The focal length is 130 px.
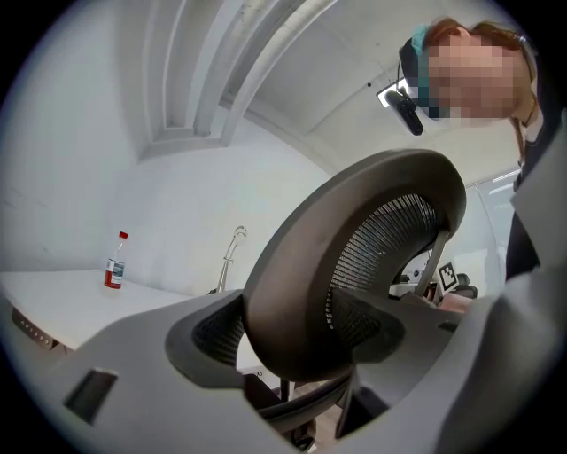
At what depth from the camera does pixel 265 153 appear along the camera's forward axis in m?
1.211

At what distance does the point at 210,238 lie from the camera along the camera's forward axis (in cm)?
76.3

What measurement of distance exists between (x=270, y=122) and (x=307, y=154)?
705 millimetres

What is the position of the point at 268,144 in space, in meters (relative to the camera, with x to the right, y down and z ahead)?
(-0.178, -0.852, 1.280)

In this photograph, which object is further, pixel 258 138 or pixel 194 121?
pixel 258 138

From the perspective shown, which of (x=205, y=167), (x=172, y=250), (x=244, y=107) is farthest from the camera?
(x=205, y=167)

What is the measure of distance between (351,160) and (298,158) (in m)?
1.731

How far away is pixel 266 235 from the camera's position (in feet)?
3.279

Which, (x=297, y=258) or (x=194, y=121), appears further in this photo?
(x=194, y=121)

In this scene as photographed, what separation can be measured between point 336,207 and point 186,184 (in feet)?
3.247

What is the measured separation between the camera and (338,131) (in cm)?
198.8

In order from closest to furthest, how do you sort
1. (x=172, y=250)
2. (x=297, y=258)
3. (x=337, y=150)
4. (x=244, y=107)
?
1. (x=297, y=258)
2. (x=172, y=250)
3. (x=244, y=107)
4. (x=337, y=150)

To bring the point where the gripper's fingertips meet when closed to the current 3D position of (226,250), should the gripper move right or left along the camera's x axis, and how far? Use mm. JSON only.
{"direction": "left", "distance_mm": 387}

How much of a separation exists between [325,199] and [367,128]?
278.4cm

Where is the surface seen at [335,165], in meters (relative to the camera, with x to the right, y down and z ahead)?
(0.921, -1.123, 2.282)

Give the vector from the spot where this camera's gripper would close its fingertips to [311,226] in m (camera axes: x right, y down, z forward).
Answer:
(0.005, -0.053, -0.046)

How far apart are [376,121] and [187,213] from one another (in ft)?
9.326

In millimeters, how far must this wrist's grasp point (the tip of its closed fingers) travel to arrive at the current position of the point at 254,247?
850

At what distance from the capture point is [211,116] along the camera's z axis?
2.421 ft

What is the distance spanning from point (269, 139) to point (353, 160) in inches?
82.64

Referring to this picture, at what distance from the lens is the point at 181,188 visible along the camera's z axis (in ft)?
2.344

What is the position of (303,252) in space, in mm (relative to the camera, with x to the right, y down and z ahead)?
(9, 13, 64)

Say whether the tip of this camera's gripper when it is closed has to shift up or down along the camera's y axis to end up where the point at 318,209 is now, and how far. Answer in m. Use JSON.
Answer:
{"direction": "up", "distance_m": 0.061}

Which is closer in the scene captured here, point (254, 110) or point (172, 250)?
point (172, 250)

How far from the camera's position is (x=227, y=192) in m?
0.899

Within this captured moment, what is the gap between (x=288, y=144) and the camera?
1489 mm

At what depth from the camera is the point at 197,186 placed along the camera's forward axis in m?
0.780
